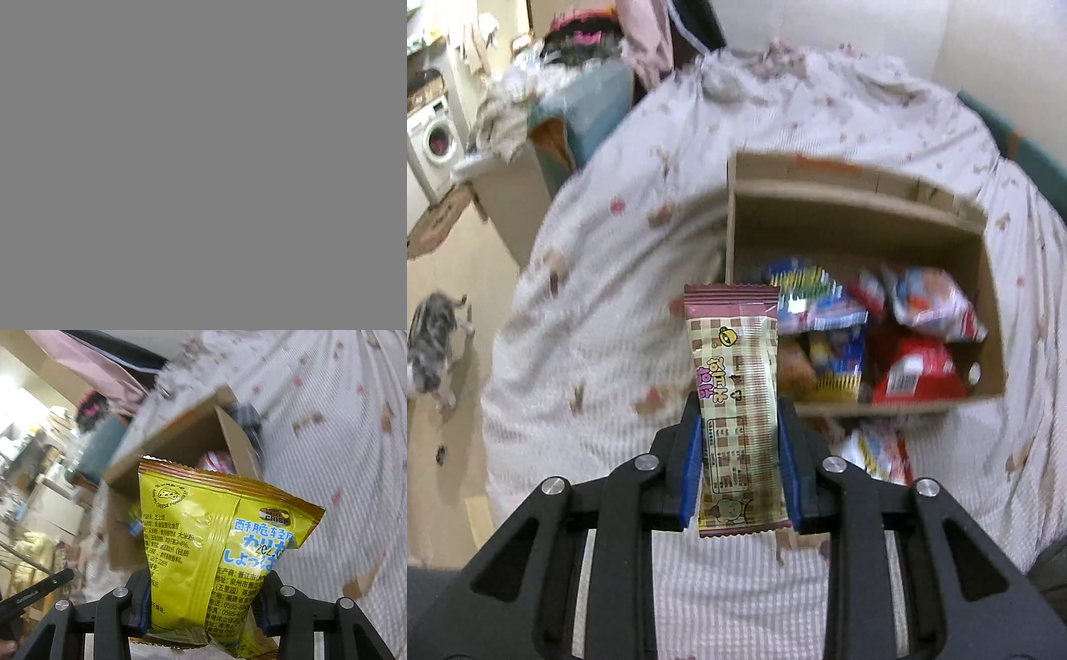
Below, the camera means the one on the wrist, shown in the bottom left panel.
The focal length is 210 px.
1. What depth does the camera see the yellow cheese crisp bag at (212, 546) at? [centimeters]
8.1 cm
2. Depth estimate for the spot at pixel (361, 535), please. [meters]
0.184 m
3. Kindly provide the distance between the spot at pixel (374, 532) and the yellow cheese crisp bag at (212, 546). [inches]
8.5 in
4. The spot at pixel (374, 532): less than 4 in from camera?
no
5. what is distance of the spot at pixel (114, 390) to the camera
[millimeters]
954 mm
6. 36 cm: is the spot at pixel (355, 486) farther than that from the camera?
no
